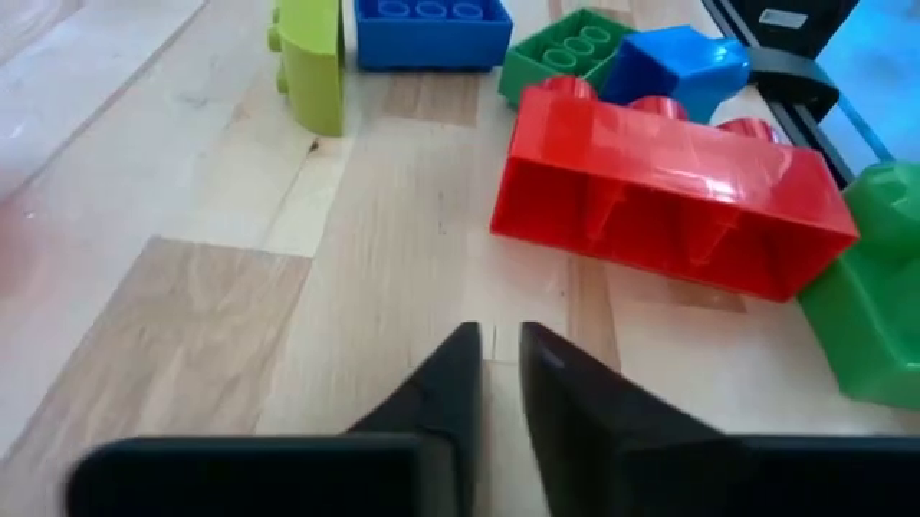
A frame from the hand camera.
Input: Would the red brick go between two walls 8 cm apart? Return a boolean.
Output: true
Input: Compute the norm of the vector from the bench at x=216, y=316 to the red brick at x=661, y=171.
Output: 12.5 cm
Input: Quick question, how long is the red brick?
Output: 9.6 cm
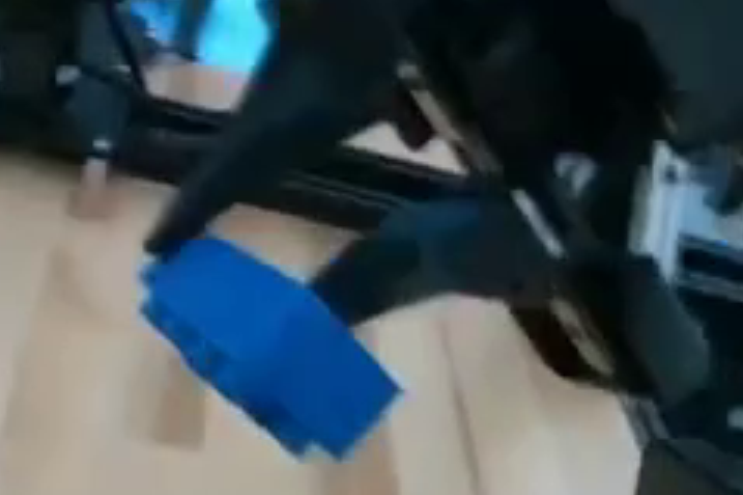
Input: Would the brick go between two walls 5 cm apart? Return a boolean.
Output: true
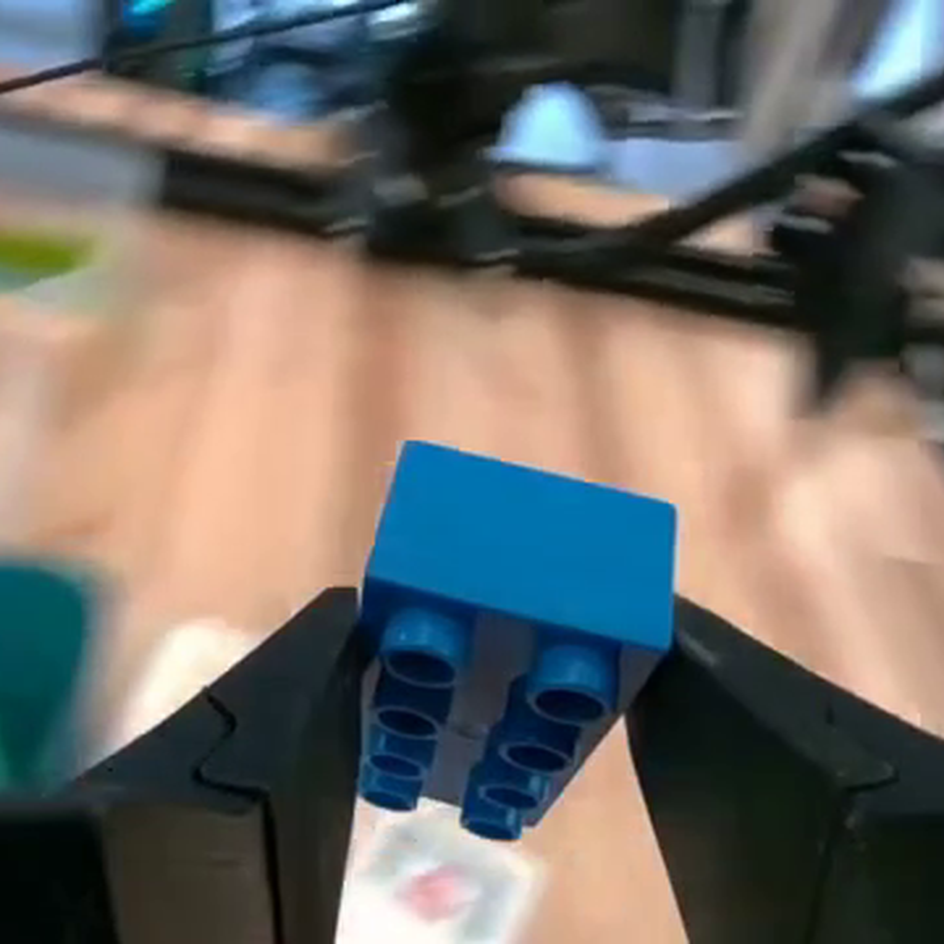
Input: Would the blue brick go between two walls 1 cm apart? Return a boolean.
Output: false
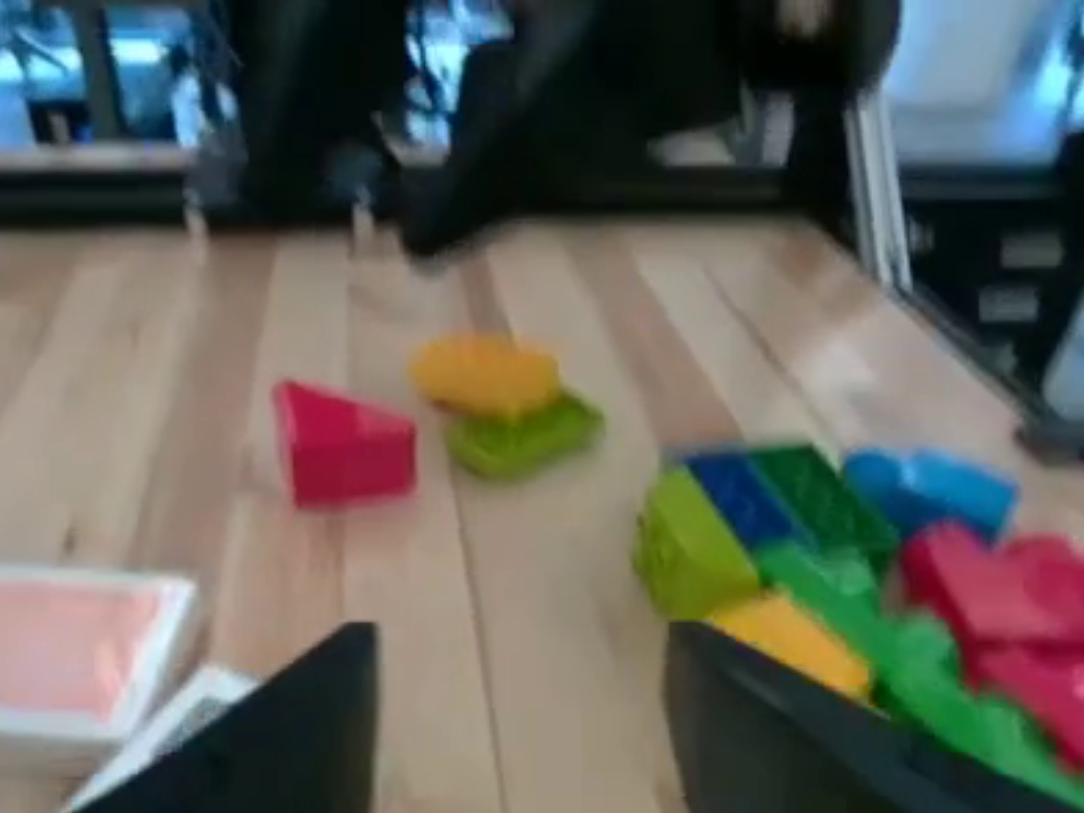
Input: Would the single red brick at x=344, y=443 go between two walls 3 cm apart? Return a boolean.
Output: false
